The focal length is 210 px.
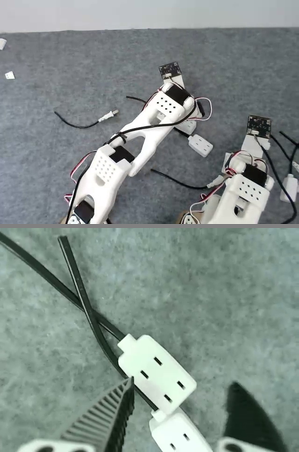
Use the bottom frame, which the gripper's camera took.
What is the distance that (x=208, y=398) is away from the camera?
153 millimetres

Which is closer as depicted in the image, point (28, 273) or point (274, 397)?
point (28, 273)

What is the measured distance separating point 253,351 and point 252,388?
0.095ft

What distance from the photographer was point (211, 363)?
0.469ft

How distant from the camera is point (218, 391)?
0.497 ft

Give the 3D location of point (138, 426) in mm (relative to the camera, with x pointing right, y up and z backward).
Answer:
(-5, -63, -154)

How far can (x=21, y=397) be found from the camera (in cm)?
13.6

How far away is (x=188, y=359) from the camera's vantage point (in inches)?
5.51

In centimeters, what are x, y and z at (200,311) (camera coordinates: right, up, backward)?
(3.4, 1.6, -12.9)

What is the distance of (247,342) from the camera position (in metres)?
0.14

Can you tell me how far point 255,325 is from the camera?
13.7 cm

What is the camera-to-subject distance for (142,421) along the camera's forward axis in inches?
6.02

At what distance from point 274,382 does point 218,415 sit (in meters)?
0.05

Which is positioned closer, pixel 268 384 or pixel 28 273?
pixel 28 273

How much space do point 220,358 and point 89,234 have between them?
0.11 m

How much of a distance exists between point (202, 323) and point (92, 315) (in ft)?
0.22

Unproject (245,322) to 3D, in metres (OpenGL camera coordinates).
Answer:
(0.064, 0.010, -0.135)

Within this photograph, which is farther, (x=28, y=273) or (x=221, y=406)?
(x=221, y=406)

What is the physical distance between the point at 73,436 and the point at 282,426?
163 mm

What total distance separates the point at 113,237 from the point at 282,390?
6.12 inches

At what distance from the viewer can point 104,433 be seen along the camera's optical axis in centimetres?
8.3
